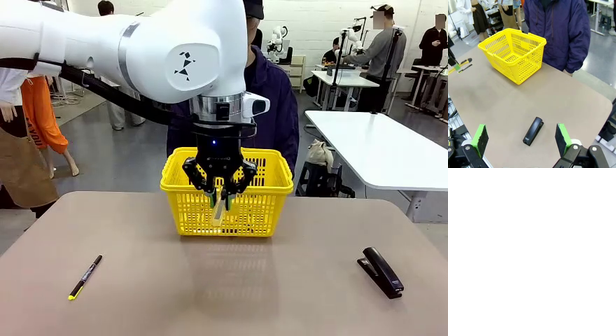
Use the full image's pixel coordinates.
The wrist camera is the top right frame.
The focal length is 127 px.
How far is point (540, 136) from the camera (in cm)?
49.6
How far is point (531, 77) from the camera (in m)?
0.723
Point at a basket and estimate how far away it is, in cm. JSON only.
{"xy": [523, 67], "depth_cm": 61.8}
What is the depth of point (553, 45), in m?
0.684
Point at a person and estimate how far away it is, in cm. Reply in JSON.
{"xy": [558, 28], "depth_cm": 60.0}
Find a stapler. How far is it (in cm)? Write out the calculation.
Position in the image: (533, 130)
Edge pixels: (525, 144), (540, 118)
Span in pixels = sqrt((540 - 525)**2 + (144 - 118)**2) = 30 px
True span ~ 11.7 cm
Distance = focal length * true span / span in pixels = 127 * 11.7 / 30 = 49.5 cm
